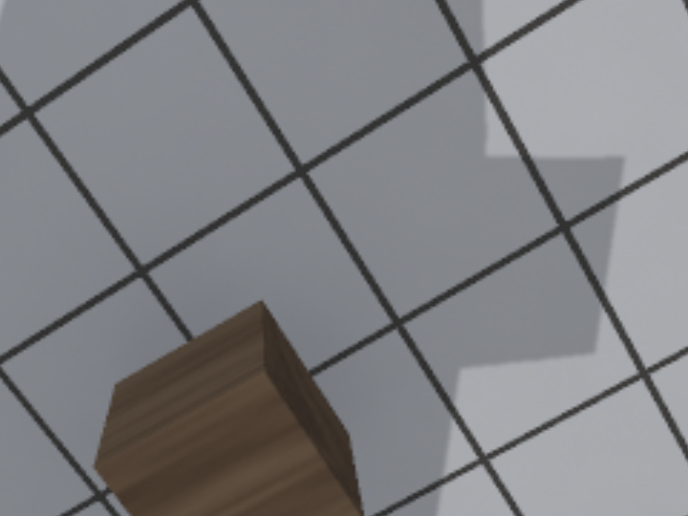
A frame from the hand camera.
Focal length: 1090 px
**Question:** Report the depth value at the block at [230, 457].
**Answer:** approx. 7.3 inches

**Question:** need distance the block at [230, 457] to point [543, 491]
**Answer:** approx. 3.1 inches

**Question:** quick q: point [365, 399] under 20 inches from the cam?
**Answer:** yes

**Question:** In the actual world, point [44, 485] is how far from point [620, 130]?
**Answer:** approx. 5.3 inches

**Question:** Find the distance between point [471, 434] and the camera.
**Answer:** approx. 8.9 inches

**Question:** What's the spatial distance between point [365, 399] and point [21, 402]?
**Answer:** approx. 2.8 inches

